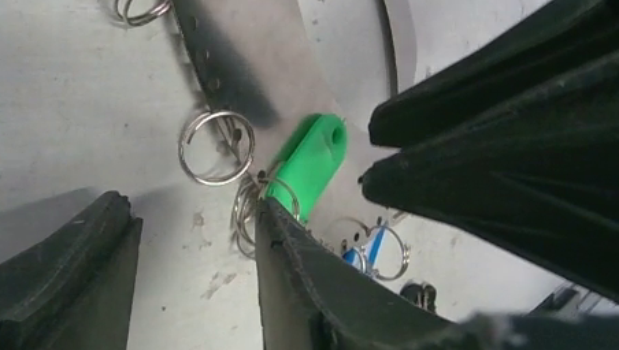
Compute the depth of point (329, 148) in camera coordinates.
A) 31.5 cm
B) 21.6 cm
B) 21.6 cm
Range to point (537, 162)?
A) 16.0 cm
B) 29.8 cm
A) 16.0 cm
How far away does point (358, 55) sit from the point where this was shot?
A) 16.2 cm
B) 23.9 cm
B) 23.9 cm
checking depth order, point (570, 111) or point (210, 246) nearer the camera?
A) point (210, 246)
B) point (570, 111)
B) point (570, 111)
